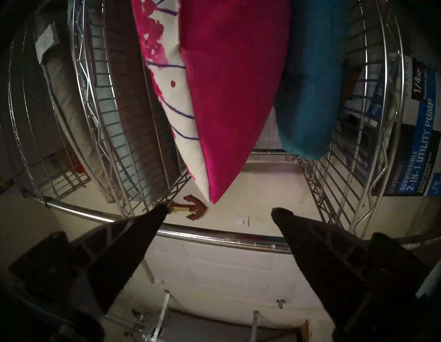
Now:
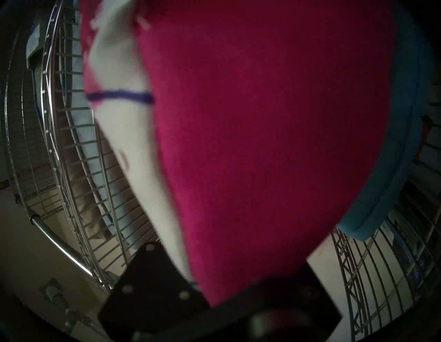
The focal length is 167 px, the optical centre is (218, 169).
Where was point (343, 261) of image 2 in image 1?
[313, 189]
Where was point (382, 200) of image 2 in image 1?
[321, 124]
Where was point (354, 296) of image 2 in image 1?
[324, 209]
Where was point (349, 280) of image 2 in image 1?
[318, 199]
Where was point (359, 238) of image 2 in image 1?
[314, 158]
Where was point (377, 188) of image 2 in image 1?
[314, 115]
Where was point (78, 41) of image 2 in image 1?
[96, 37]
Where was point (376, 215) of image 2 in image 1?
[320, 136]
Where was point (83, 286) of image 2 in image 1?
hidden
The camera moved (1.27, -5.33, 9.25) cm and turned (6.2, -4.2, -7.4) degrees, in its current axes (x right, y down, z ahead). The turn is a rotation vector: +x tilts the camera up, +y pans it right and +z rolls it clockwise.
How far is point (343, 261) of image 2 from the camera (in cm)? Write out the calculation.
In image 1: (313, 189)
Lens distortion: too large to triangulate
Depth: about 27.6 cm
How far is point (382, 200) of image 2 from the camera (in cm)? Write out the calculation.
In image 1: (321, 124)
Lens distortion: too large to triangulate
Depth: about 14.4 cm
